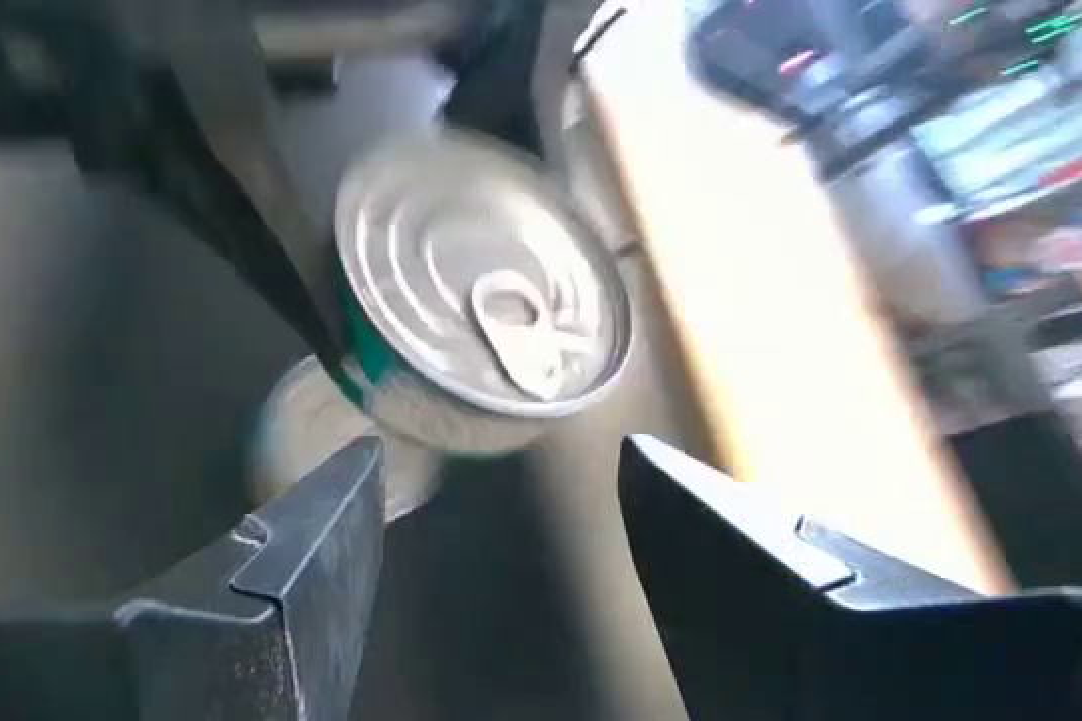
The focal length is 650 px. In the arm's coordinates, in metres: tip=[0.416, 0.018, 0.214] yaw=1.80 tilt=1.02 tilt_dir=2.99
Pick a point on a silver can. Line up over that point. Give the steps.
Silver can: at (488, 300)
Going straight down, the gripper lands at: (213, 644)
Error right in the image ≈ 0.011 m
Error up in the image ≈ 0.054 m
Image right, in the arm's axes = (cos(yaw), sin(yaw)) = (cos(1.80), sin(1.80)) = (-0.227, 0.974)
Image up, in the arm's axes = (-sin(yaw), cos(yaw)) = (-0.974, -0.227)
Move = error right * image right + error up * image up = 0.011 * (-0.227, 0.974) + 0.054 * (-0.974, -0.227) = (-0.055, -0.002) m
Target = tip + move = (0.416, 0.018) + (-0.055, -0.002) = (0.361, 0.016) m
Distance to move = sqrt((-0.055)^2 + (-0.002)^2) = 0.055 m
Already lined up (within 0.02 m)? 0.055 >= 0.02, so no
